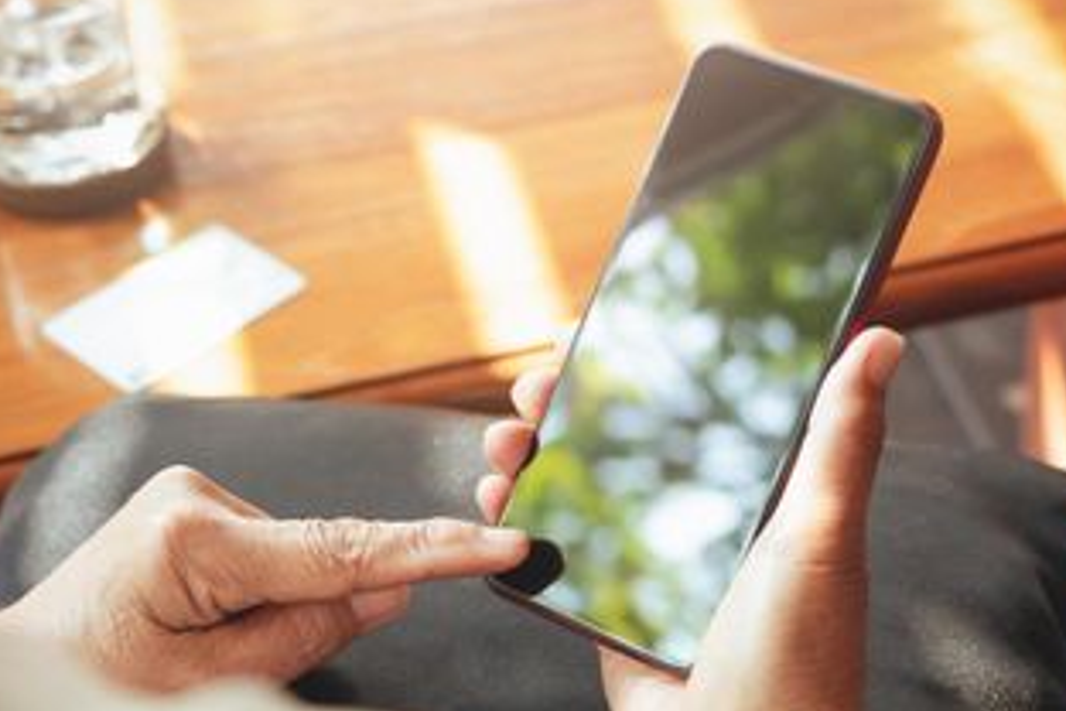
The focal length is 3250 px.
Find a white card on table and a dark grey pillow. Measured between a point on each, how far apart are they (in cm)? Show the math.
White card on table: pixel (172, 305), depth ~ 105.6 cm
Dark grey pillow: pixel (538, 685), depth ~ 93.4 cm
Gap in the image plane ~ 17.1 cm
Depth gap = 105.6 - 93.4 = 12.2 cm
Distance = sqrt(gap in the image plane**2 + depth gap**2) = sqrt(17.1**2 + 12.2**2) = 21.0 cm
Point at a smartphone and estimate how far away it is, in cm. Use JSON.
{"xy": [712, 346], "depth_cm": 96.1}
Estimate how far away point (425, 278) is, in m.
1.06
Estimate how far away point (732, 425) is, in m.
0.95
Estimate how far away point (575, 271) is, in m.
1.05
